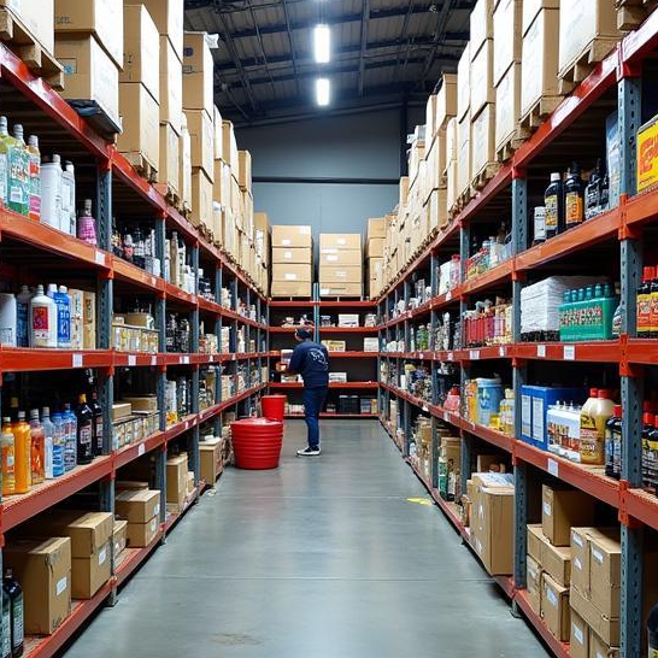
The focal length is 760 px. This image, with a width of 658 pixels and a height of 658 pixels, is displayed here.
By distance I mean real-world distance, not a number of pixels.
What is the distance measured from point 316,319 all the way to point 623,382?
11781mm

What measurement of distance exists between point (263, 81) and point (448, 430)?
10.1m

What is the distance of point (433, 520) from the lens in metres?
6.08

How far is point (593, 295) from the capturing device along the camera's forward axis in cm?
312

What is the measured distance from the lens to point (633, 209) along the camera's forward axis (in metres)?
2.43

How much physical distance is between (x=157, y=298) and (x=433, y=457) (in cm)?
305

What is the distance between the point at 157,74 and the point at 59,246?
2034mm

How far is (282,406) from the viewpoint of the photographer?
1251cm

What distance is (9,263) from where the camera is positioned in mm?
4322

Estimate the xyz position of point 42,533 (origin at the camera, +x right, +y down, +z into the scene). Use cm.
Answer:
(-138, 99, 357)

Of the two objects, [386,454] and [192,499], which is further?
[386,454]

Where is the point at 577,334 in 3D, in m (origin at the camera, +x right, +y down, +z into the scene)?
(1.02, 0.03, 3.13)

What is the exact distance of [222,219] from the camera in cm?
796

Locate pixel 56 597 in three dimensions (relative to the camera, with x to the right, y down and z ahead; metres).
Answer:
(-1.16, 1.14, 3.13)

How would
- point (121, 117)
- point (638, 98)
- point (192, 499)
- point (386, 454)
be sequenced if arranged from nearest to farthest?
point (638, 98) → point (121, 117) → point (192, 499) → point (386, 454)

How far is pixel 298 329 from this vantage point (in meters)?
14.7

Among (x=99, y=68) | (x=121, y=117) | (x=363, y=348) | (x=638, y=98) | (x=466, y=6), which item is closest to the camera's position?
(x=638, y=98)

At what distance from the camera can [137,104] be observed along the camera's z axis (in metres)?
4.32

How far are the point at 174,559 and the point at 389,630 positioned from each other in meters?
1.83

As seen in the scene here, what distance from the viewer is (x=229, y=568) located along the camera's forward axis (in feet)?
15.1

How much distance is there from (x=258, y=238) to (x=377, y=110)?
521 cm

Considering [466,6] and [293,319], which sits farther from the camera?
[293,319]

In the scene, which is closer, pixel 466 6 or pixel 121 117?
pixel 121 117
